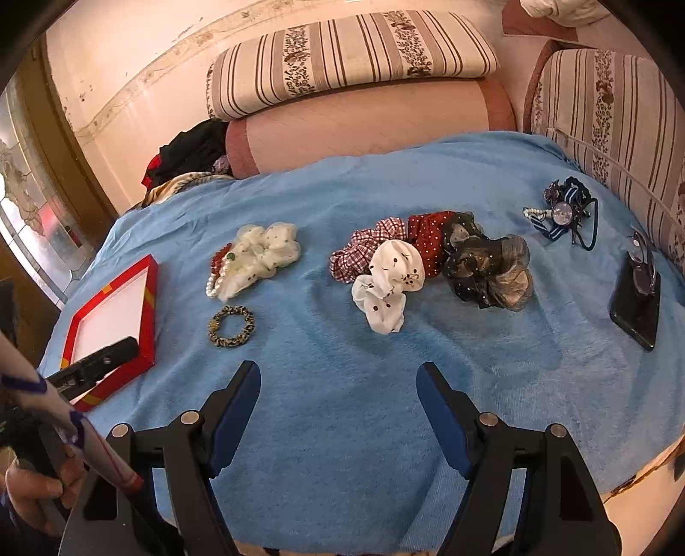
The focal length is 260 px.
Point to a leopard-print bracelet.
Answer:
[231,326]

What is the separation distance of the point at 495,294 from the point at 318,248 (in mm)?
218

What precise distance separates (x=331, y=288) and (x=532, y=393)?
0.738 ft

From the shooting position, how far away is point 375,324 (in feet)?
0.668

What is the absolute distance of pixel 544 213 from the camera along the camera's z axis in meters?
0.285

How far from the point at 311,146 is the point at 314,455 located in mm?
639

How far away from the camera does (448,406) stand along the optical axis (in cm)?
7.8

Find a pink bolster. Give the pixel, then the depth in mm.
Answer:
[368, 124], 530 mm

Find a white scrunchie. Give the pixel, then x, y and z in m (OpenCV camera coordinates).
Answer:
[263, 255], at (-0.093, -0.051, 0.318)

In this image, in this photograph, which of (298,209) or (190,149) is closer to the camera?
(298,209)

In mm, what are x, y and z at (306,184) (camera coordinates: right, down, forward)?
(-59, -207, 457)

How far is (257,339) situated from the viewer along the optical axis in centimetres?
26.3

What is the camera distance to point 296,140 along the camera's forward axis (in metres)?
0.571

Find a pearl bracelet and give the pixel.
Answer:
(213, 285)

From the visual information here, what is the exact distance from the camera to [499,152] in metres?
0.413

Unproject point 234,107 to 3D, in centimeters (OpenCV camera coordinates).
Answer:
(-25.6, -46.9, 49.1)

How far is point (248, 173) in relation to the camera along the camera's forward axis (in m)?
0.638

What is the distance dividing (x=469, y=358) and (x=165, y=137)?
123.6 cm

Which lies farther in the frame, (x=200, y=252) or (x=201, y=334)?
(x=200, y=252)

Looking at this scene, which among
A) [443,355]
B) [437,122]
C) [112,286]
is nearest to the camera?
[443,355]

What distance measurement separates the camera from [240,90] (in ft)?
1.514
